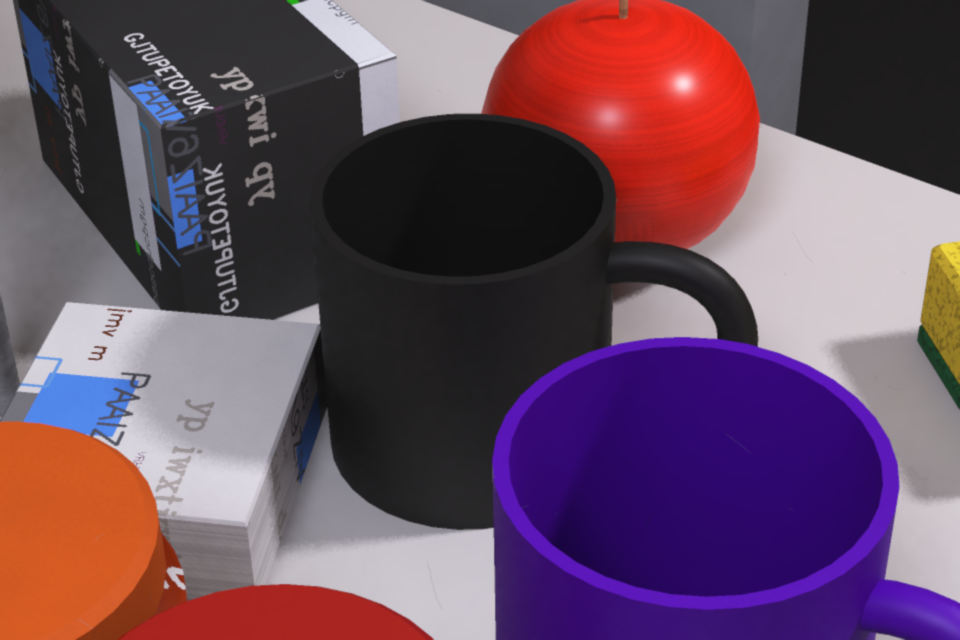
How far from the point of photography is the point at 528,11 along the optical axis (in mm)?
1987

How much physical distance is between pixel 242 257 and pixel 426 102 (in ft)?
0.443

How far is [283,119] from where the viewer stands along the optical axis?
0.503 metres

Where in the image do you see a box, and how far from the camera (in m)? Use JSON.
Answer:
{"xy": [191, 421], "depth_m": 0.461}

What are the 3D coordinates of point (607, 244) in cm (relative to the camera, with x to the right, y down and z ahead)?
(3.0, -1.8, 44.5)

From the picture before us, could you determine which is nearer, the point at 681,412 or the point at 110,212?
the point at 681,412

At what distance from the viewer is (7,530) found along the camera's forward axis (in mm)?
318

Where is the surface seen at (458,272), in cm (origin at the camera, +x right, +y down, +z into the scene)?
(-0.6, -1.3, 50.9)

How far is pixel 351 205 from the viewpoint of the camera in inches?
18.75

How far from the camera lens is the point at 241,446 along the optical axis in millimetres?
454

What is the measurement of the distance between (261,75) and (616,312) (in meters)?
0.122

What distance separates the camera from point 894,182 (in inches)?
23.25

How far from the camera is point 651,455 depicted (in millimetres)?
394

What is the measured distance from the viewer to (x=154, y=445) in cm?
45.4

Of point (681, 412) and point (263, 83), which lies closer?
point (681, 412)

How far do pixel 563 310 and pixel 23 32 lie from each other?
8.91 inches

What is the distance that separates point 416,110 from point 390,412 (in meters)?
0.200

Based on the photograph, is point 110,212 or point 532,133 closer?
point 532,133
